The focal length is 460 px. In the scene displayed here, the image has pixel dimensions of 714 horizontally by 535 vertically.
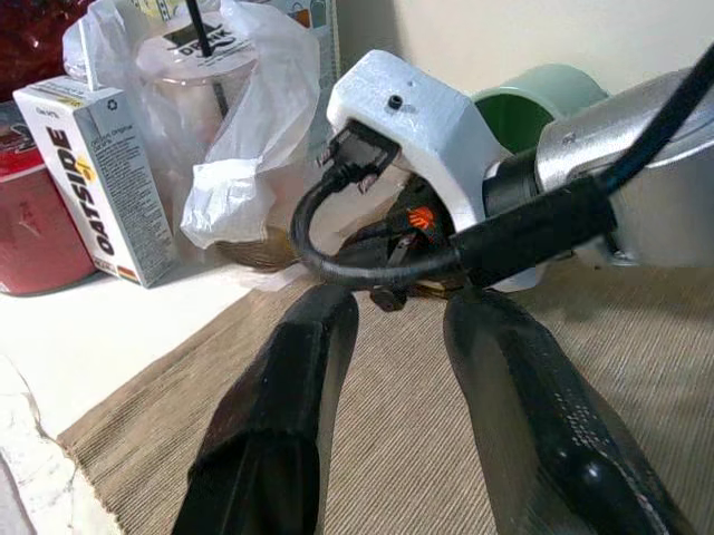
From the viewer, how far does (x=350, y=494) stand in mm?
166

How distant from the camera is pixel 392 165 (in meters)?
0.17

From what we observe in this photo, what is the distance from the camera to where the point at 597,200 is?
0.395 feet

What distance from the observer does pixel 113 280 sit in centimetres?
30.0

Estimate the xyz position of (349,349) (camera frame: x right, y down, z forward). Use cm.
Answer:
(-0.3, 1.9, 10.1)

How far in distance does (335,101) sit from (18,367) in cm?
22.4

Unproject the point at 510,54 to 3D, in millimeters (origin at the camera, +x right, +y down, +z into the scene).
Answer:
(111, -158, 333)

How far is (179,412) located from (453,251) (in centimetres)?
15.3

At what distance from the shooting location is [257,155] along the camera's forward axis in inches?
8.53

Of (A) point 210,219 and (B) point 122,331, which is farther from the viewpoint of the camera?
(B) point 122,331

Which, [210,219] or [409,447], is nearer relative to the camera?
[409,447]

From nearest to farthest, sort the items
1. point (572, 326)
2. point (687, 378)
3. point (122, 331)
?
point (687, 378)
point (572, 326)
point (122, 331)

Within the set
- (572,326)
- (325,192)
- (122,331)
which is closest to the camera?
(325,192)

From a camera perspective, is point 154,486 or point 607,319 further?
point 607,319

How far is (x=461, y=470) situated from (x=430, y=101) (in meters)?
0.14

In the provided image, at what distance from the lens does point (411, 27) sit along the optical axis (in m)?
0.38

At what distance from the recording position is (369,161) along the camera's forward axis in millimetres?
166

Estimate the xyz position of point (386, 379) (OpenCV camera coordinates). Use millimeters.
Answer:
(11, 52, 206)

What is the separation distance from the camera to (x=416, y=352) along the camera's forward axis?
21.6 centimetres

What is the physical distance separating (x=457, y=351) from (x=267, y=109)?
18.7 centimetres

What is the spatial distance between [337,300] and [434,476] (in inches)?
4.38

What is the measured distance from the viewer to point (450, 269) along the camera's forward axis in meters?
0.13

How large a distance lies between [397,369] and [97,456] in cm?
13.6
